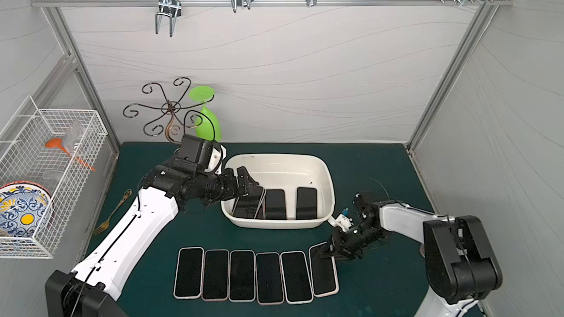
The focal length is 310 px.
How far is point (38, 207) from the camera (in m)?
0.641
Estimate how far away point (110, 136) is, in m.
1.192
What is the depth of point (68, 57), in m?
0.937
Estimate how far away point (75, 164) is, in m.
0.678
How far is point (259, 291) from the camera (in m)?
0.861
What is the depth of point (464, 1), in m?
0.800
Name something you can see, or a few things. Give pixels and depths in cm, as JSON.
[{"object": "mint green case phone", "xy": [241, 276], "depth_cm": 89.0}, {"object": "cream case phone", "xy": [294, 269], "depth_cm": 90.4}, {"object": "rose case phone", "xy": [216, 264], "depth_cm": 92.0}, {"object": "black metal cup stand", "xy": [152, 128], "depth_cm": 82.7}, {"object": "blue yellow patterned plate", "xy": [14, 209], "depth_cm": 63.1}, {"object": "brass spoon", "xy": [102, 226], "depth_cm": 99.7}]
